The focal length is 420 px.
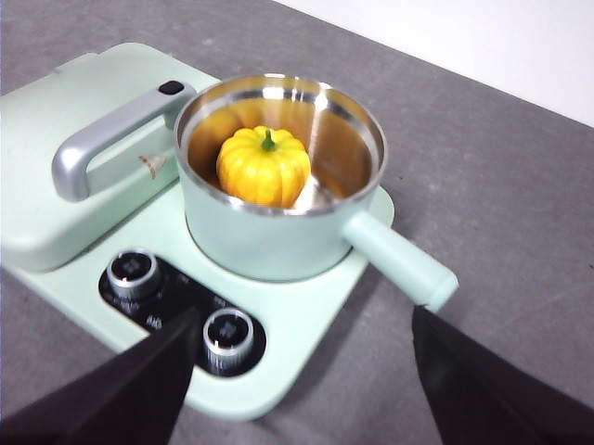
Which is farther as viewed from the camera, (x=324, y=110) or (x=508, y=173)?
(x=508, y=173)

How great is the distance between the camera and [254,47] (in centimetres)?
66.1

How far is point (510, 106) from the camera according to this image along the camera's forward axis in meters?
0.648

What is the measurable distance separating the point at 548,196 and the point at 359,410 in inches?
14.64

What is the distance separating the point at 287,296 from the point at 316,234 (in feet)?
0.211

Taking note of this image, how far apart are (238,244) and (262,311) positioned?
55mm

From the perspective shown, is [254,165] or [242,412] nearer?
[242,412]

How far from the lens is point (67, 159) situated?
0.961ft

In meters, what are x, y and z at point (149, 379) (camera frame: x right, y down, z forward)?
(-0.033, 0.034, 0.091)

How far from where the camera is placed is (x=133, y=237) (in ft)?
1.104

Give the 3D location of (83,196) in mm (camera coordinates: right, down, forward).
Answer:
(-162, -18, 309)

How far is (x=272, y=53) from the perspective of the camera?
2.157 feet

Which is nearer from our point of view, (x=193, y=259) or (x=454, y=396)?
(x=454, y=396)

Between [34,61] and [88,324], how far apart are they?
0.450 metres

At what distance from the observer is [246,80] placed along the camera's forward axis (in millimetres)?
346

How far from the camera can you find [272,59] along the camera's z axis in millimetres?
645

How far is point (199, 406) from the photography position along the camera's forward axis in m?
0.265

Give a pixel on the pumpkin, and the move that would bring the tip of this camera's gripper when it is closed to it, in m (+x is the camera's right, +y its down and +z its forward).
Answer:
(264,167), offset (-0.033, -0.073, 0.214)
